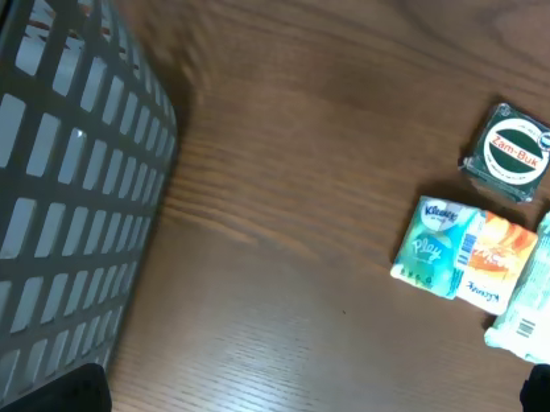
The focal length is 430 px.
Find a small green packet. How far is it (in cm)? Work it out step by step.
Position in the image: (517, 144)
Edge pixels: (492, 187), (533, 119)
Apparent span = sqrt((533 - 492)^2 + (187 - 119)^2) = 79 px
Real span: about 6.6 cm
Depth = focal length * real span / apparent span = 430 * 6.6 / 79 = 35.9 cm
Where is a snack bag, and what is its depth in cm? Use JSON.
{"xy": [541, 329], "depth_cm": 34.7}
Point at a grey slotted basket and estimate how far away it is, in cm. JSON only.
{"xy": [11, 279], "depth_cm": 18.8}
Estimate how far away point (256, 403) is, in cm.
37.8
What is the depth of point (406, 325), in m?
0.379
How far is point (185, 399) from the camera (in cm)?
38.0
